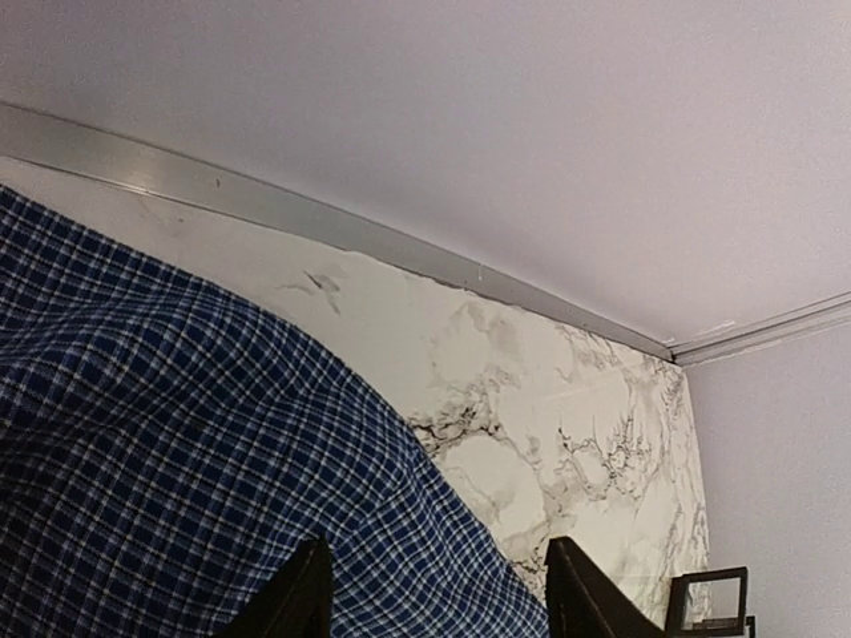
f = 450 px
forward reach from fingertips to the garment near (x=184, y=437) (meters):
0.016
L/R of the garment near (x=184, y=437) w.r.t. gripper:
left
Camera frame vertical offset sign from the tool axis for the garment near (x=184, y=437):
up
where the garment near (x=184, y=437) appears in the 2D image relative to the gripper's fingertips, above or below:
above
